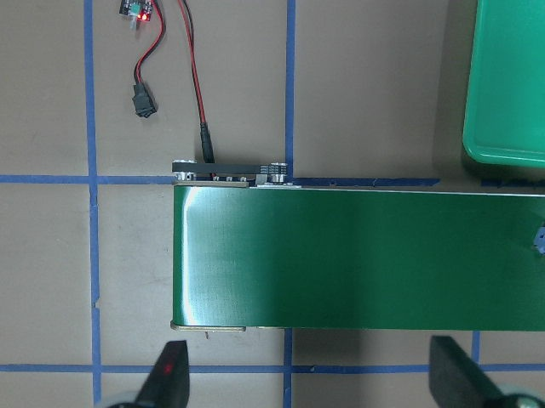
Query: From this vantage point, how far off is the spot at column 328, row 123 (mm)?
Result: 472 mm.
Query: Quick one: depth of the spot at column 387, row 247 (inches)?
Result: 16 in.
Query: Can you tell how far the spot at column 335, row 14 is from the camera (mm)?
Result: 454 mm.
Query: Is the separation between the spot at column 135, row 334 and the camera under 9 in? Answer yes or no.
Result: No.
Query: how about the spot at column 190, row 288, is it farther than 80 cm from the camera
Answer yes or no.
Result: No.
